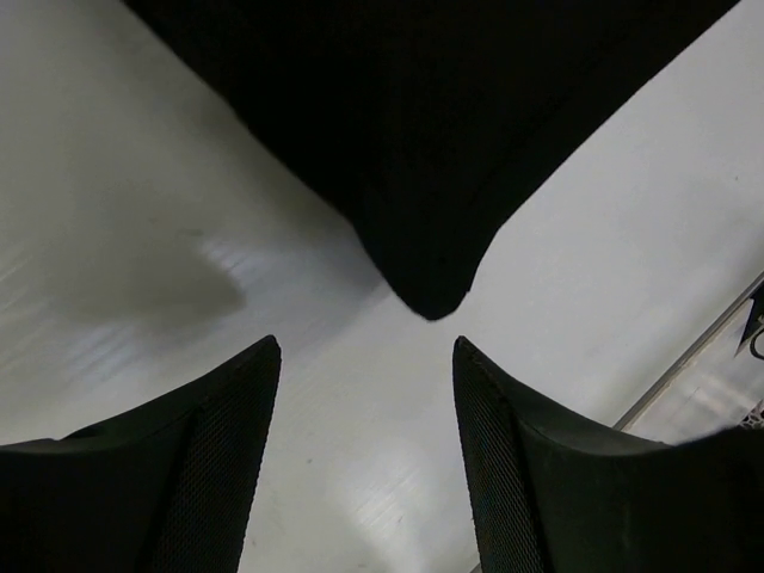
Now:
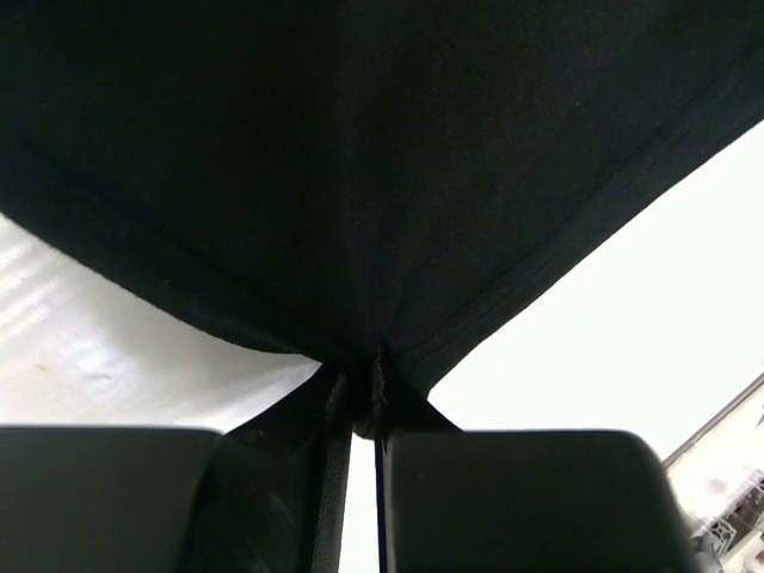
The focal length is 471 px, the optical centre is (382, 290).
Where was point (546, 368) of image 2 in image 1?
[547, 269]
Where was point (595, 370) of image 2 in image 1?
[589, 277]
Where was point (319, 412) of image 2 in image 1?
on the gripper
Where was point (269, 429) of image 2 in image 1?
on the gripper
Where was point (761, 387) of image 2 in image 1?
[734, 312]
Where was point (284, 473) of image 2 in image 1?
on the gripper
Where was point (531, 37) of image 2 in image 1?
out of view
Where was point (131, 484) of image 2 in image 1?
on the gripper
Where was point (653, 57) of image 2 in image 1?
out of view
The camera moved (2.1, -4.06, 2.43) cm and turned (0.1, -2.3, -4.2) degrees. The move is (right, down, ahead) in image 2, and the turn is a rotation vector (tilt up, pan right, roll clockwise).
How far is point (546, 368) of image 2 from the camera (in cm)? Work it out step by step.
In image 1: (547, 269)
Lens distortion: small
Without the rotation = (547, 269) rotated by (-0.1, 2.3, 4.2) degrees = (570, 283)
Shift in y = 283 - 368 = -85 px
Pixels from centre = 283 - 290 = -7 px
Depth = (focal length * move down - pixels from centre * move ahead) / shift = (471 * (-4.06) - (-7) * 2.43) / (-85) = (-1912.26 - (-17.01)) / (-85) = -1895.25 / (-85) = 22.3 cm
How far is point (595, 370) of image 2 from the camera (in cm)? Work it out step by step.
In image 1: (589, 277)
Lens distortion: small
Without the rotation = (589, 277) rotated by (-0.1, 2.3, 4.2) degrees = (612, 294)
Shift in y = 294 - 370 = -76 px
Pixels from centre = 294 - 290 = 4 px
Depth = (focal length * move down - pixels from centre * move ahead) / shift = (471 * (-4.06) - 4 * 2.43) / (-76) = (-1912.26 - 9.72) / (-76) = -1921.98 / (-76) = 25.3 cm
